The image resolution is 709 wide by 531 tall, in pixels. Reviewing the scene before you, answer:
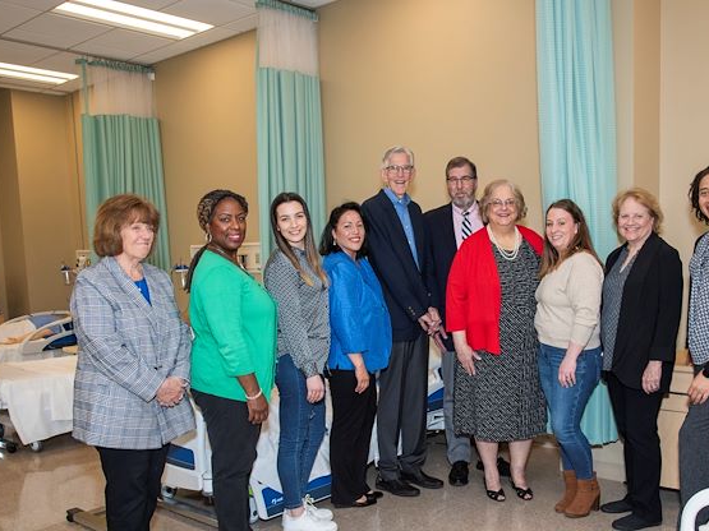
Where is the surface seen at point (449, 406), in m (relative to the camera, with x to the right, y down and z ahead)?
(0.50, 0.75, 3.29)

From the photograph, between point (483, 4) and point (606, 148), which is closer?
point (606, 148)

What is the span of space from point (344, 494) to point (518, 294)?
4.05 ft

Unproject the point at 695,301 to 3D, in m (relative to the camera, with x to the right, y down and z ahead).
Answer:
(1.31, 0.14, 2.33)

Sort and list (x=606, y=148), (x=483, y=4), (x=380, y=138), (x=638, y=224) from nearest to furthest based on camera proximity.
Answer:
(x=638, y=224)
(x=606, y=148)
(x=483, y=4)
(x=380, y=138)

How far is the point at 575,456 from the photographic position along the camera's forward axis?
2714mm

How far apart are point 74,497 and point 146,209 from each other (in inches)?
79.0

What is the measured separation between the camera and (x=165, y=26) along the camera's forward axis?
4924mm

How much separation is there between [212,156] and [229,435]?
3677mm

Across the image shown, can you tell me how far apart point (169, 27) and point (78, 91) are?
2.58 meters

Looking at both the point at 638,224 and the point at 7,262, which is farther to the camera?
the point at 7,262

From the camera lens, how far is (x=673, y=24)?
3163 mm

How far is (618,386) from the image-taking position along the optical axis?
104 inches

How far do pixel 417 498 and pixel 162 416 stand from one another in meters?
1.44

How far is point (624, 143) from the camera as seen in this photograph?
3035mm

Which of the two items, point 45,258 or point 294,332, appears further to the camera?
point 45,258

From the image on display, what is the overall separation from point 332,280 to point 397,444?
96 cm

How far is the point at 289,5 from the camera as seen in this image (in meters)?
4.44

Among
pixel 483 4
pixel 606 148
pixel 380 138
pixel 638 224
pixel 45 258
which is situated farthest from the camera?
pixel 45 258

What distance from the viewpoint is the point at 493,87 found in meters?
3.70

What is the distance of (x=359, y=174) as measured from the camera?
455 centimetres

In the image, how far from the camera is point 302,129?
4.49 meters

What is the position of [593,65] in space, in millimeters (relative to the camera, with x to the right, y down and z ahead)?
(1179, -986, 3024)
